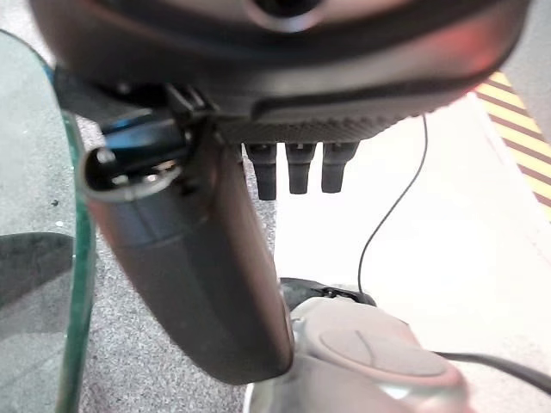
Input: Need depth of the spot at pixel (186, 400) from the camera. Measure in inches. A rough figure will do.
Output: 19
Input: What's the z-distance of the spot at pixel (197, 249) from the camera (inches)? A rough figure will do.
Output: 2
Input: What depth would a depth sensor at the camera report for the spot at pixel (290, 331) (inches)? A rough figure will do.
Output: 4
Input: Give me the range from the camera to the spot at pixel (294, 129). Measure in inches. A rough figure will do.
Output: 3
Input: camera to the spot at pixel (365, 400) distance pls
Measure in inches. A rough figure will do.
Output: 6
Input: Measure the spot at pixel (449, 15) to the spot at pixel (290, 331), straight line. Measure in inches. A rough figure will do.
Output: 4
